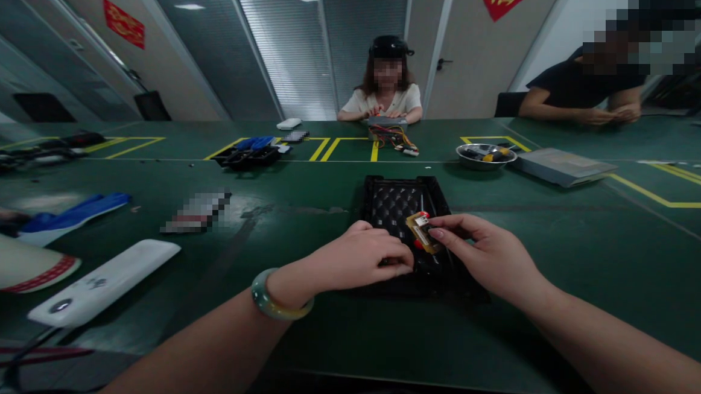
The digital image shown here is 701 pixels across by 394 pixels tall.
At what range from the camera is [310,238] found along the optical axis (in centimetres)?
36.2

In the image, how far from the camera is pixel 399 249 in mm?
224

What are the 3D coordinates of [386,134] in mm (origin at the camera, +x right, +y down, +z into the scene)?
(142, -318, 729)

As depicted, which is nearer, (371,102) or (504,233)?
(504,233)

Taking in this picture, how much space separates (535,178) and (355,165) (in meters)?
0.525

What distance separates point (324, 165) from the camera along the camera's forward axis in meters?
0.646

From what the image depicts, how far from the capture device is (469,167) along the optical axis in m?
0.560

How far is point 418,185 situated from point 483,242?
11.98 inches

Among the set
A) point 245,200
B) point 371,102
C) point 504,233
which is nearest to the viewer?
point 504,233

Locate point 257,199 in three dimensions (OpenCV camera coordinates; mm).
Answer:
(-236, 10, 499)

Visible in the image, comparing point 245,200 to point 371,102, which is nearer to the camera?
point 245,200

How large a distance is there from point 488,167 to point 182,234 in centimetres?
82.8

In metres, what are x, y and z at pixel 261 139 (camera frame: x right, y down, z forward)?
(-0.321, -0.275, 0.722)

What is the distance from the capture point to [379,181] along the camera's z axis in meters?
0.494

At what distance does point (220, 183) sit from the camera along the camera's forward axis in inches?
21.98

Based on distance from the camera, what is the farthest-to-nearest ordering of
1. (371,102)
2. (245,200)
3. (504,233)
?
(371,102) → (245,200) → (504,233)

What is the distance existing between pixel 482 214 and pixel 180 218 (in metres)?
0.675

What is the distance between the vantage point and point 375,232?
0.834ft

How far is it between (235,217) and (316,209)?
0.602 ft

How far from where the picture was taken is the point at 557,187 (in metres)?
0.455

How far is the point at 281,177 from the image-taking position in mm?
596

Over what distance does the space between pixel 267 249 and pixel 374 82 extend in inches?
47.88
